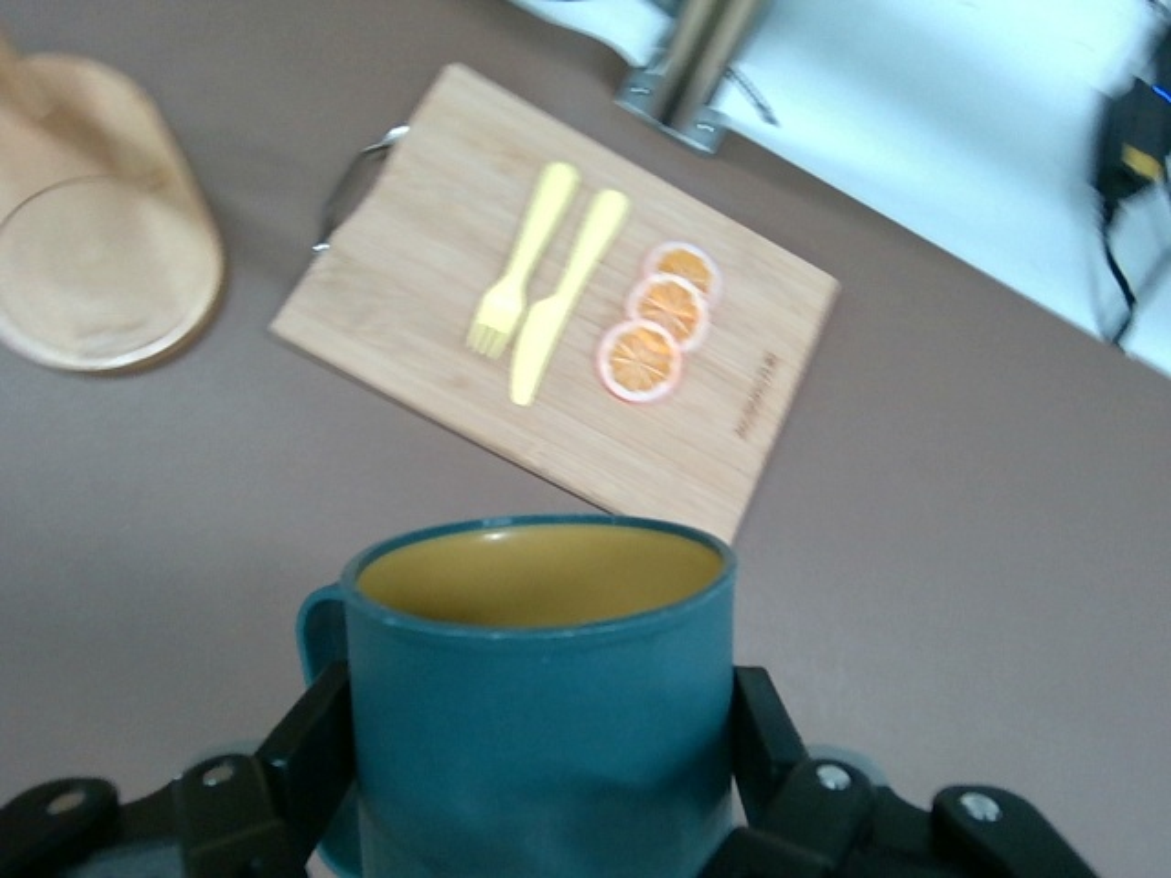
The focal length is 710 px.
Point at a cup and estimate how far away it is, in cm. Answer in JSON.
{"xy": [538, 659], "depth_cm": 10.5}
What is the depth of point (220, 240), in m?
0.465
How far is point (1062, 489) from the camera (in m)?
0.558
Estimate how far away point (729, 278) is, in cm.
51.7
